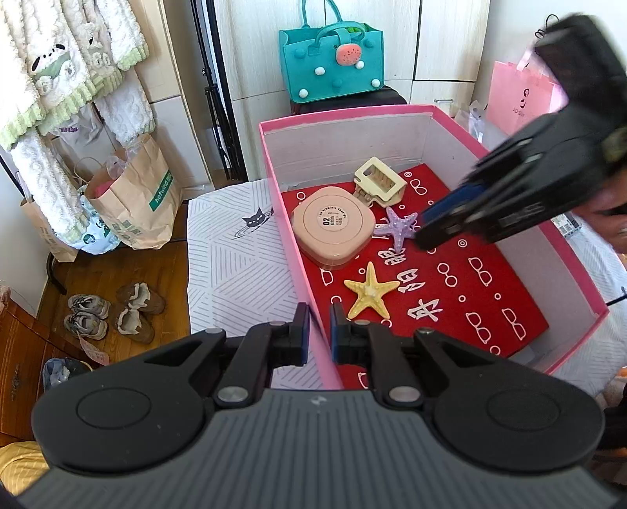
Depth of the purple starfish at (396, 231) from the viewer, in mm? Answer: 296 mm
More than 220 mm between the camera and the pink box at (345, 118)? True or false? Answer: True
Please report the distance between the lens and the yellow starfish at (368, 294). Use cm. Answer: 24.4 cm
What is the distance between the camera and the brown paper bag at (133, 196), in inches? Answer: 31.3 in
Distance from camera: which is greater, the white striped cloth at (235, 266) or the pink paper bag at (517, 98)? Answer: The pink paper bag
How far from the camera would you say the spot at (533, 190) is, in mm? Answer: 113 mm
